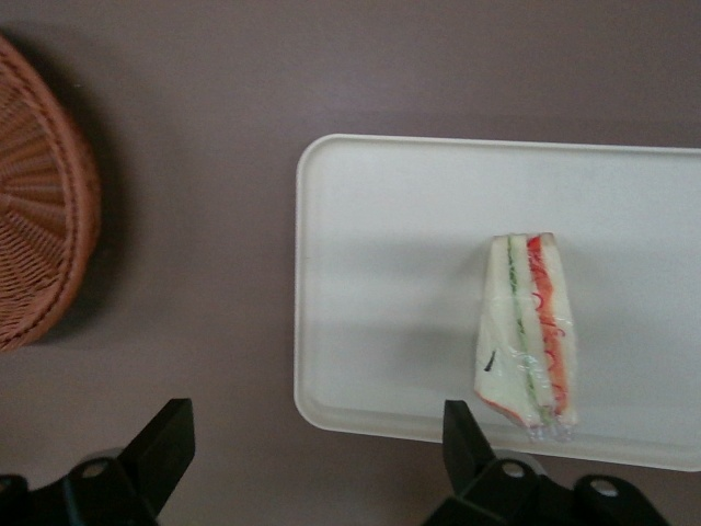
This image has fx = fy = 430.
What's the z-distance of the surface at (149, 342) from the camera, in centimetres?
41.1
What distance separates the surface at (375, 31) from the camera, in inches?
12.7
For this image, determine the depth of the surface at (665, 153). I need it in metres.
0.314
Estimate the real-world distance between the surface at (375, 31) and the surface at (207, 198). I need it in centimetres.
19.3
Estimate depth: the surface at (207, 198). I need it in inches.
14.6
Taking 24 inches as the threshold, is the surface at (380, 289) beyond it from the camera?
No
